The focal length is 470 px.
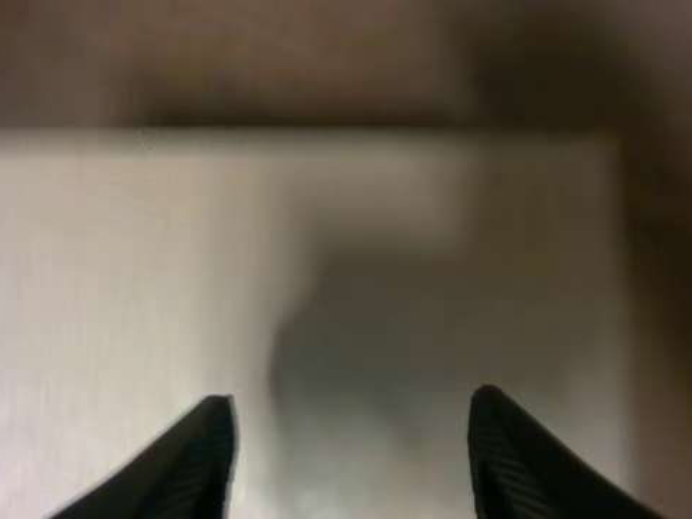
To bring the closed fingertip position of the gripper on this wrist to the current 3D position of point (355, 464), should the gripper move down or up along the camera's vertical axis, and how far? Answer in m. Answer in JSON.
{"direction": "down", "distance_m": 0.021}

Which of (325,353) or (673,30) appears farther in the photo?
(673,30)

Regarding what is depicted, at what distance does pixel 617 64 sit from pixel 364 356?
0.730 ft

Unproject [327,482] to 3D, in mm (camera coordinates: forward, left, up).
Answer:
(125, 5, -60)

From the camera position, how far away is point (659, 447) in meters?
0.233

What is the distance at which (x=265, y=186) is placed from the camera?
13.2 centimetres

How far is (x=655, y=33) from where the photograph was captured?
24.8cm

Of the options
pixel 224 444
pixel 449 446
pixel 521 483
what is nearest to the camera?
pixel 521 483

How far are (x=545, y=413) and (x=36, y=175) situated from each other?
156 mm

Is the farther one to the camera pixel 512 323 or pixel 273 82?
pixel 273 82

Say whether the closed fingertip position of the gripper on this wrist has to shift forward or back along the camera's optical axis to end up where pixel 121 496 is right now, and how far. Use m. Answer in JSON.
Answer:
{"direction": "back", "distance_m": 0.039}

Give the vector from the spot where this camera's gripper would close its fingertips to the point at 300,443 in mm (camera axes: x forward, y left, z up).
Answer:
(31, 10, -15)

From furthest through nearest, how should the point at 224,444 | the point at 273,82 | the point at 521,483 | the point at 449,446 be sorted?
the point at 273,82 → the point at 449,446 → the point at 224,444 → the point at 521,483

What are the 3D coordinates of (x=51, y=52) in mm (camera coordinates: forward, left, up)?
(232, 150, 105)

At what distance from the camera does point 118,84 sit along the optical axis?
23.3 centimetres

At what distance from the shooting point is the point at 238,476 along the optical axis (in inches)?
4.92

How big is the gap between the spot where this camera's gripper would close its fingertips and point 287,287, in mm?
46

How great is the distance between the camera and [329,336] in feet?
0.421

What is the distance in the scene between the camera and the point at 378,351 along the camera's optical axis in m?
0.128

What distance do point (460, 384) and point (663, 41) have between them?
23.6 cm

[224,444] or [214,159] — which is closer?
[224,444]

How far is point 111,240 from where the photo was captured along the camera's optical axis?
12.9 centimetres

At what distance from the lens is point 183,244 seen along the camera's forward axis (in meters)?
0.130

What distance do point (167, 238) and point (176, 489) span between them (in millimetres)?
80

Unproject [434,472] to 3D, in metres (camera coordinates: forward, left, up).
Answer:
(0.126, -0.024, -0.057)

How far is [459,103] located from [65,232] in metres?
0.191
